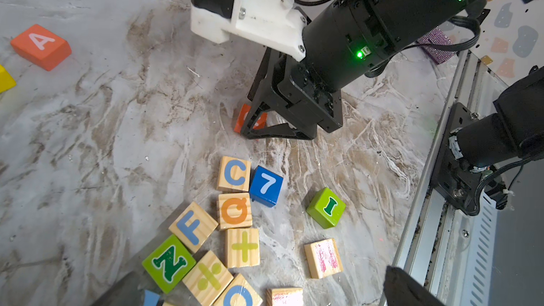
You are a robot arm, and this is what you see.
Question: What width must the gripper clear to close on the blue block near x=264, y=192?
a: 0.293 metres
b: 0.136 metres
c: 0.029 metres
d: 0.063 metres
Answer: c: 0.029 metres

